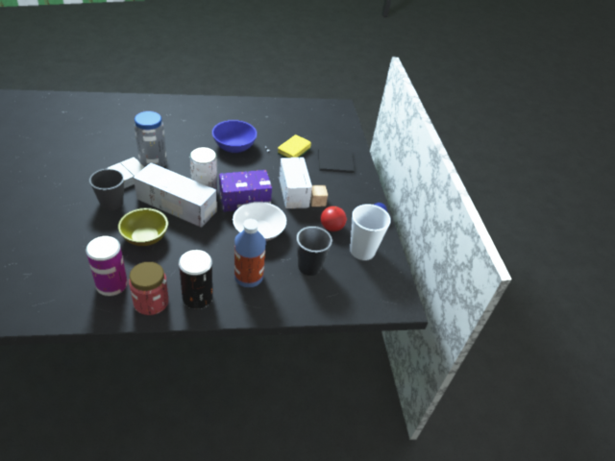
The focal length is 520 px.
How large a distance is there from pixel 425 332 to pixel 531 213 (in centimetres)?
125.1

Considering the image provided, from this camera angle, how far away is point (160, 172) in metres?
1.309

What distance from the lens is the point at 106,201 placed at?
1.268 meters

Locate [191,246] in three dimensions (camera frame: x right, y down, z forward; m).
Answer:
(-0.277, 0.038, 1.242)

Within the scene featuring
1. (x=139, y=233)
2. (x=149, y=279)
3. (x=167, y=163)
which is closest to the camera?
(x=149, y=279)

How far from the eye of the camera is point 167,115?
63.75 inches

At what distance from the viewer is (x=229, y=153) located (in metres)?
1.517

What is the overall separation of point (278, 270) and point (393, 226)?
1.139 ft

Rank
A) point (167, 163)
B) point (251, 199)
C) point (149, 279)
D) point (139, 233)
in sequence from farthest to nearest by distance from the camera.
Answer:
point (167, 163)
point (251, 199)
point (139, 233)
point (149, 279)

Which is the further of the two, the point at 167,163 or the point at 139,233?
the point at 167,163

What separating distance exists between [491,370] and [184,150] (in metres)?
1.253

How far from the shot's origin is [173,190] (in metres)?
1.266

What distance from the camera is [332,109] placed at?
68.74 inches

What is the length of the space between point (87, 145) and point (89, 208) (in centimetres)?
27.1

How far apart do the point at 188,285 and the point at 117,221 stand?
341 millimetres

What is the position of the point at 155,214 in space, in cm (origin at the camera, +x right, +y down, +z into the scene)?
(-37.1, -3.9, 126.1)

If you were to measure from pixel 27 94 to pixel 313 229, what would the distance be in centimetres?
107.5

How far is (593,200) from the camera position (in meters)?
2.552

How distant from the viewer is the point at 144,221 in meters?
1.265

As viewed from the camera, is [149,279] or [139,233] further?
[139,233]

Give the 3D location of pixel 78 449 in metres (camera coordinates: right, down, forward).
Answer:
(-0.647, 0.620, 1.459)

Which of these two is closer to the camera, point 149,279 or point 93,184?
point 149,279

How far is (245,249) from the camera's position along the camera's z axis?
3.575 feet
